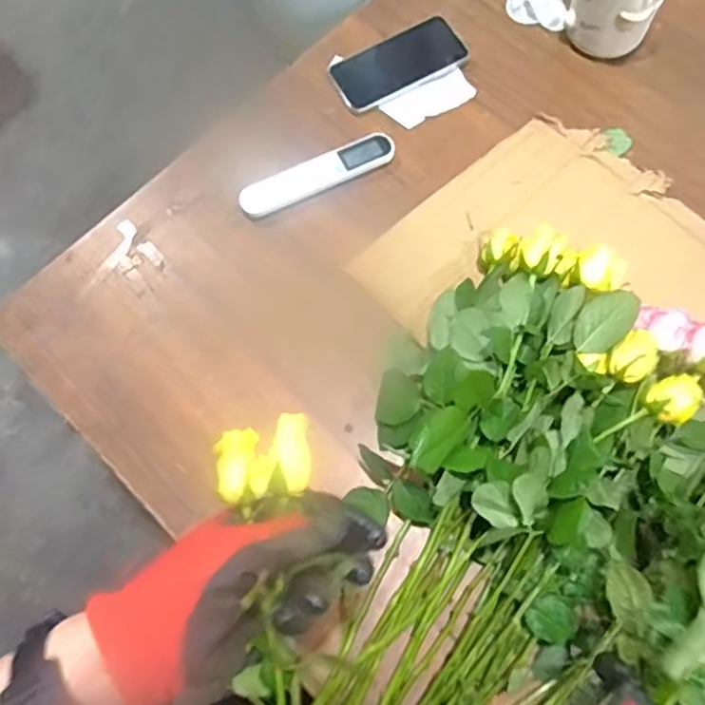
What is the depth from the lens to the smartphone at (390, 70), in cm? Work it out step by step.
Edges: (339, 93), (459, 37)
Actual span across the line of sight ≈ 15.5 cm
Span in the image = sqrt((459 - 339)^2 + (93 - 37)^2) = 132 px
Focal length ≈ 640 px
Depth = focal length * actual span / span in the image = 640 * 15.5 / 132 = 75.2 cm
